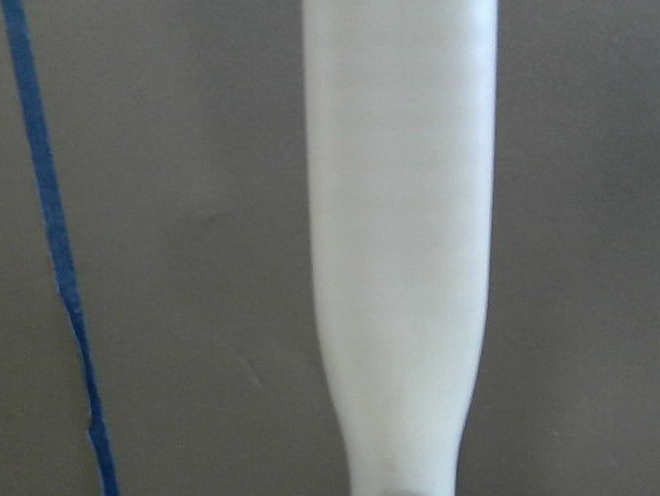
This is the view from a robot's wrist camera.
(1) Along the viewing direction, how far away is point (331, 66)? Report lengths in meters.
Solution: Depth: 0.14 meters.
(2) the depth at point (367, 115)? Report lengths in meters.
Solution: About 0.13 meters.
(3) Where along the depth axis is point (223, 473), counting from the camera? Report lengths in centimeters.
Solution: About 26 centimeters from the camera.
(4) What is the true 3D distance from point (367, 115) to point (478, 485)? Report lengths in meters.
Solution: It's about 0.18 meters.
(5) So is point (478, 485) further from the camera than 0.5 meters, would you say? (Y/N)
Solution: N
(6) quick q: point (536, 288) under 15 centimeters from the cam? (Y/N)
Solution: N
